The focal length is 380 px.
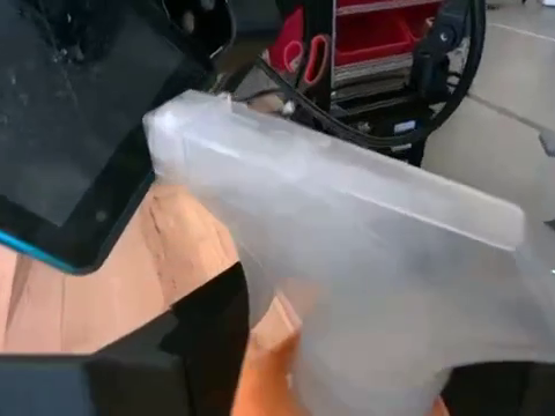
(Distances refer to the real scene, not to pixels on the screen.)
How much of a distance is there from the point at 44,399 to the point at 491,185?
2246 mm

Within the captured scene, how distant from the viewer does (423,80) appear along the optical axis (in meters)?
0.70

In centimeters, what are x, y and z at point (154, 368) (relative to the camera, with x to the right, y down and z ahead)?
(-1.6, 2.1, 5.0)

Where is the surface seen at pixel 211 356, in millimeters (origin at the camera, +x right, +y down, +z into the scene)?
(-12, 28, 70)

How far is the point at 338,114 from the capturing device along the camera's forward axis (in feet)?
2.13

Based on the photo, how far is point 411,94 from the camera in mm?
699

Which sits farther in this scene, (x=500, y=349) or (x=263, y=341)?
(x=263, y=341)

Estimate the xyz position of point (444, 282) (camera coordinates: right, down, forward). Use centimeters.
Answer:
(2.9, 1.3, 6.4)

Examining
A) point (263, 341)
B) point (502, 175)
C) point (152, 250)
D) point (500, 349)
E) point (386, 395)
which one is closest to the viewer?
point (500, 349)

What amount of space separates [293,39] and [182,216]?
0.981ft

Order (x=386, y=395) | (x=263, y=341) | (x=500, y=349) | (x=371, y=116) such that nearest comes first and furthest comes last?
(x=500, y=349) < (x=386, y=395) < (x=263, y=341) < (x=371, y=116)

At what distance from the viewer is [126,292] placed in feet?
1.34

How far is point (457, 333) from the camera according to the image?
6.9 centimetres

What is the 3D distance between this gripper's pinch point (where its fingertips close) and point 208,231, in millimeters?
379

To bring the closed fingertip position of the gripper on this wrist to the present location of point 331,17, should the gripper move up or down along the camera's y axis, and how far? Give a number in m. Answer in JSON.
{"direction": "up", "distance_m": 0.282}

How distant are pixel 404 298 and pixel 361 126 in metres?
0.64

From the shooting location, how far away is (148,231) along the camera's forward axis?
485mm

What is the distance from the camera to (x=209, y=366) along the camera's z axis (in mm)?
70

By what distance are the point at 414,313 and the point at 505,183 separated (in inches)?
87.87

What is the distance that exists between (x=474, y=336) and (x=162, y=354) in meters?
0.06

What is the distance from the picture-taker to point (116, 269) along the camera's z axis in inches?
17.17

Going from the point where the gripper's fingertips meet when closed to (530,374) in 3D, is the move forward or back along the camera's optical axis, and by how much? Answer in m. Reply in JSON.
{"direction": "back", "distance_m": 0.052}

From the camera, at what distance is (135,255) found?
0.45 metres

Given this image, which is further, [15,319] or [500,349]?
[15,319]

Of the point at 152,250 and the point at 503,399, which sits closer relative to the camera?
the point at 503,399

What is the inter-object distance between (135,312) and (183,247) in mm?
96

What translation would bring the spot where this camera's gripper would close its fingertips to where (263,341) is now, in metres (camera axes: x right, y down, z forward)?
(-0.029, 0.104, 0.238)
